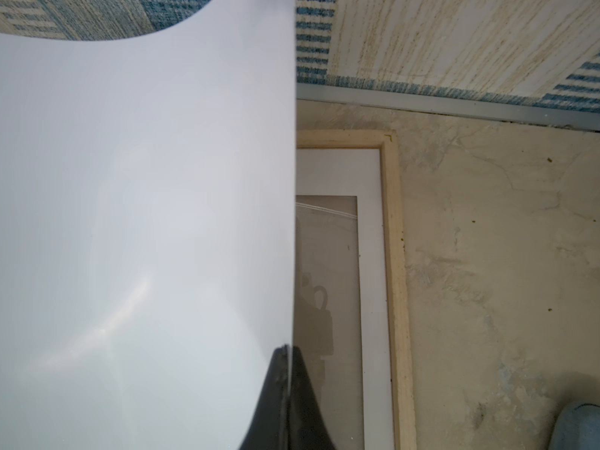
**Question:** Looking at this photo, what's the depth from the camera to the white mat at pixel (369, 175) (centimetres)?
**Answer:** 29 cm

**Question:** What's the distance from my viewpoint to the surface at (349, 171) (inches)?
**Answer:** 11 in

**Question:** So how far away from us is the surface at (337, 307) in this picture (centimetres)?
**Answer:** 26 cm

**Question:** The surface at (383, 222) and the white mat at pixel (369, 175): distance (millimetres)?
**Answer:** 52 mm

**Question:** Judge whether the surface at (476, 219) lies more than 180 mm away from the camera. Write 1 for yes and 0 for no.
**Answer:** 1

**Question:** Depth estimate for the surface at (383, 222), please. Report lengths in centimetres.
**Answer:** 27 cm

